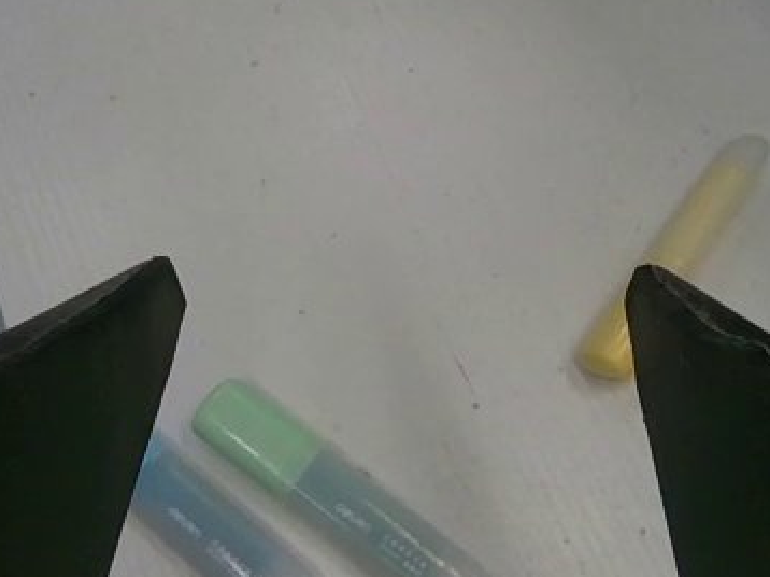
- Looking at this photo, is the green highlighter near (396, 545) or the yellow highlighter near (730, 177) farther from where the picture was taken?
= yellow highlighter
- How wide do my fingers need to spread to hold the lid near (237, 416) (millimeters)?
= 25
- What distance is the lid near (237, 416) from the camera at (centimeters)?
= 30.7
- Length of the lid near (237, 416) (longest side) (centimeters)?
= 4.5
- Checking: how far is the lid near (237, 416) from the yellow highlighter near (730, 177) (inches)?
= 8.5
